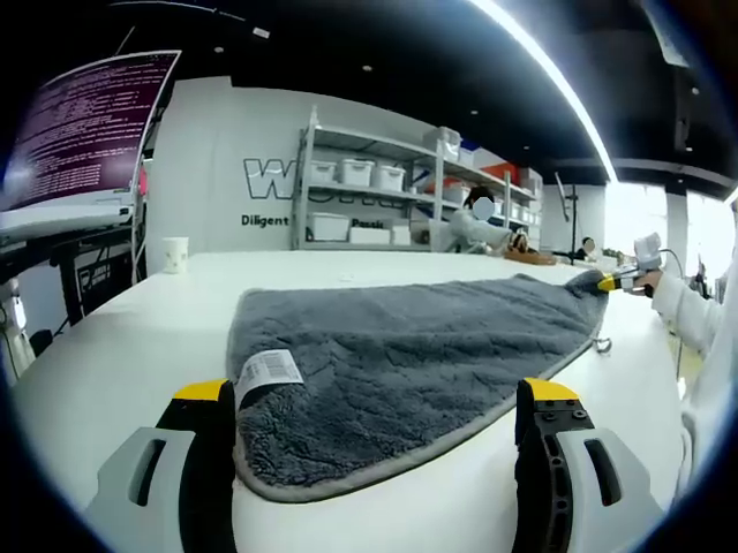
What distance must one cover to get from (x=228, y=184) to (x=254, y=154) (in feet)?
1.41

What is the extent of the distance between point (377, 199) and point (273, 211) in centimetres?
129.3

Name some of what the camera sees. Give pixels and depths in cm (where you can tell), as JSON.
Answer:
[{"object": "grey fluffy towel", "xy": [404, 356], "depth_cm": 19.0}, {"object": "white table", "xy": [138, 346]}, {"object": "white label", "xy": [268, 371], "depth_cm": 14.1}, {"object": "paper cup", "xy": [174, 255], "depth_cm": 43.3}, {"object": "monitor", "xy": [87, 133]}]

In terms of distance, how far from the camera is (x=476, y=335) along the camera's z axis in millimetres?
219

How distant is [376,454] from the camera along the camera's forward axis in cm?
9.5

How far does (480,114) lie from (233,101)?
10.489 ft

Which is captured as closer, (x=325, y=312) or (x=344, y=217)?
(x=325, y=312)

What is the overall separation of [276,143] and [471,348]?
2860 millimetres

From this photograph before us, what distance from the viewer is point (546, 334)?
0.24 m

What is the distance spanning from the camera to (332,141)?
232.2 cm

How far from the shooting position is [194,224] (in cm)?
199.6

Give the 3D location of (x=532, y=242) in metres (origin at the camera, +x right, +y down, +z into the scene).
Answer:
(3.393, -0.719, 4.423)

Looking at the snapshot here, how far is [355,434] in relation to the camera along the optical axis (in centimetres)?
10.6

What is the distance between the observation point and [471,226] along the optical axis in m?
1.67

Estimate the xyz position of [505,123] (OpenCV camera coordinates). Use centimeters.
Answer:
(198.2, -229.0, 275.8)

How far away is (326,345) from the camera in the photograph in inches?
7.62

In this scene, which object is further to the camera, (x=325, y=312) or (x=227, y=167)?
(x=227, y=167)
